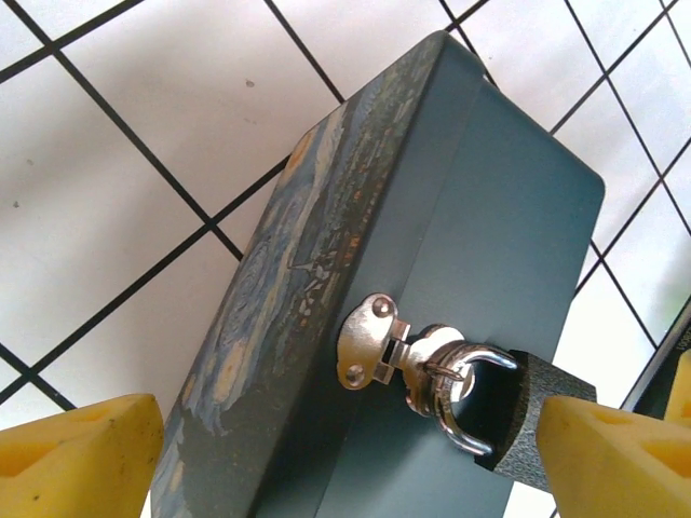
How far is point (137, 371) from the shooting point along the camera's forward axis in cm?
19.6

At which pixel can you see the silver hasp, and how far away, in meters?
(370, 340), 0.097 meters

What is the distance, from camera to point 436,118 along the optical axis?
107 millimetres

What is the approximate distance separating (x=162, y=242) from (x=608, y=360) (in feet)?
1.06

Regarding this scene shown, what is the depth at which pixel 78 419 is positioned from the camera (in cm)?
7.8

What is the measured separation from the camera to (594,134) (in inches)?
12.55

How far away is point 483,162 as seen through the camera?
0.12 meters

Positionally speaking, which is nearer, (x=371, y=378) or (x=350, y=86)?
(x=371, y=378)

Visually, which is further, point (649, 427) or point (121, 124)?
point (121, 124)

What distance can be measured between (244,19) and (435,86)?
0.505 ft

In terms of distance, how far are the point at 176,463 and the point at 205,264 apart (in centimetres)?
9.2

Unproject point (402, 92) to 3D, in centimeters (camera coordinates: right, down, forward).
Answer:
(1.6, -4.6, 11.6)

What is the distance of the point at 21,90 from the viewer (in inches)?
7.06

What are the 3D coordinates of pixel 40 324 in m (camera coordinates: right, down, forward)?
(-0.130, 0.027, 0.181)

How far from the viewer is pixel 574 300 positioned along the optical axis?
309 millimetres

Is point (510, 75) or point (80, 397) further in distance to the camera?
point (510, 75)

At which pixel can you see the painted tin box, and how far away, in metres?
[507, 216], 0.118 metres

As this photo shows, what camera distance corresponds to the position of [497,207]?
117 mm

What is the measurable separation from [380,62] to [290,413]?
0.713 ft
